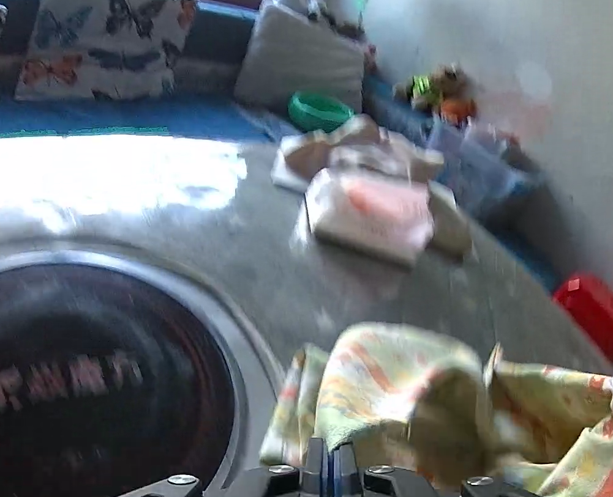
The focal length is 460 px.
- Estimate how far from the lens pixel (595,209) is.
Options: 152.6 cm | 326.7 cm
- 152.6 cm
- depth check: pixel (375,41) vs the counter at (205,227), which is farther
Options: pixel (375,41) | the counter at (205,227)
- pixel (375,41)
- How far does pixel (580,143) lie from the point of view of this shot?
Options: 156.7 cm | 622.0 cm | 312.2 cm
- 156.7 cm
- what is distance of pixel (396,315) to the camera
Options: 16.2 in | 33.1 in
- 16.2 in
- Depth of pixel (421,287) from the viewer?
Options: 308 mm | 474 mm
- 474 mm
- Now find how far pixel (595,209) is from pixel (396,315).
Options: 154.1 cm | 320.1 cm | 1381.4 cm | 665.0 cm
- 154.1 cm
